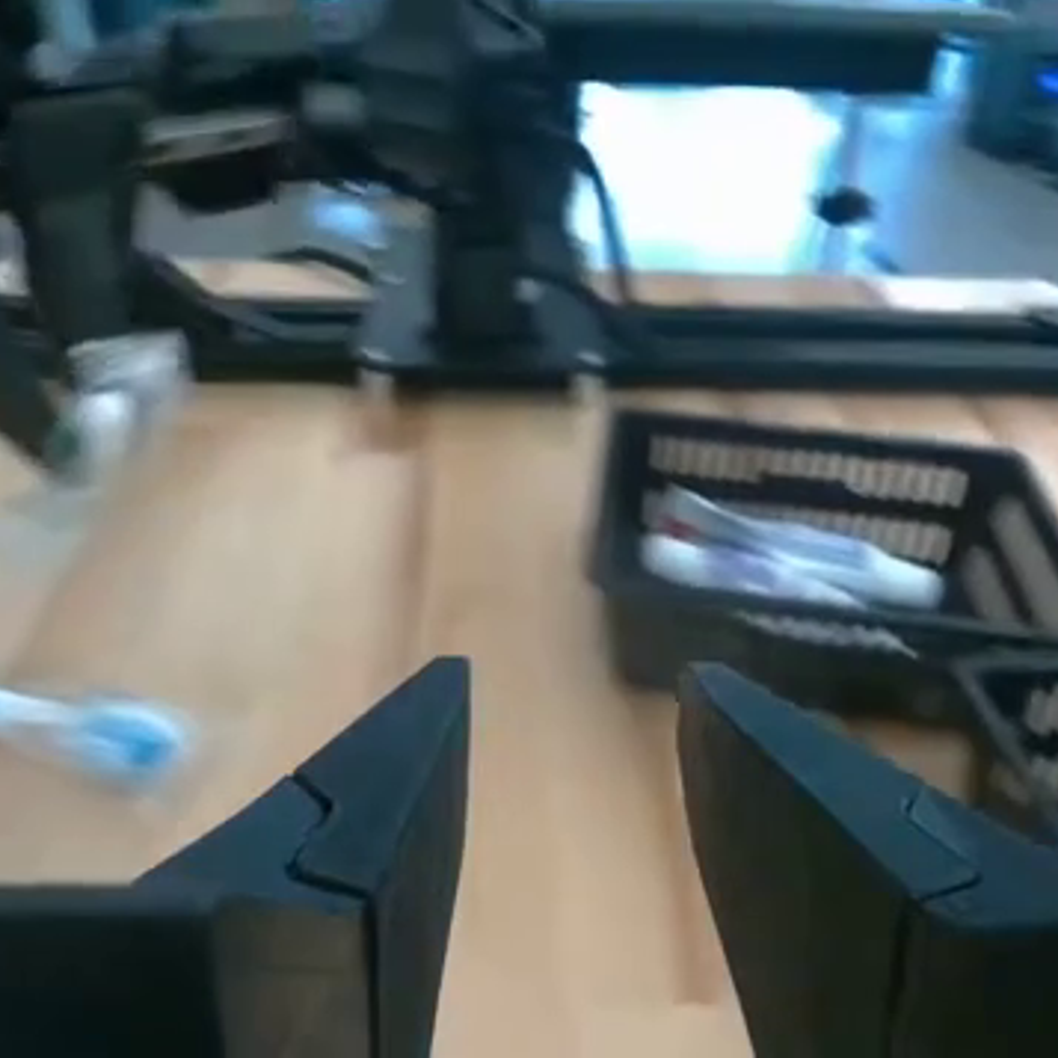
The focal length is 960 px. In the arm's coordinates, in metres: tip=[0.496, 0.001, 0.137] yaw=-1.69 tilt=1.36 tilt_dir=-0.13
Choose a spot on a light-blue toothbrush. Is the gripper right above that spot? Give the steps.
Light-blue toothbrush: pixel (111, 736)
Where the gripper would land: below the picture
Gap right in the picture ≈ -0.124 m
Gap up in the picture ≈ 0.125 m
Picture right, in the arm's axes = (cos(yaw), sin(yaw)) = (cos(-1.69), sin(-1.69)) = (-0.119, -0.993)
Picture up, in the arm's axes = (-sin(yaw), cos(yaw)) = (0.993, -0.119)
Move = gap right × picture right + gap up × picture up = -0.124 × (-0.119, -0.993) + 0.125 × (0.993, -0.119) = (0.139, 0.108) m
New position = tip + move = (0.496, 0.001) + (0.139, 0.108) = (0.635, 0.109) m
Distance to move = √(0.139² + 0.108²) = 0.176 m
Lined up (within 0.02 m)? 0.176 ≥ 0.02, so no
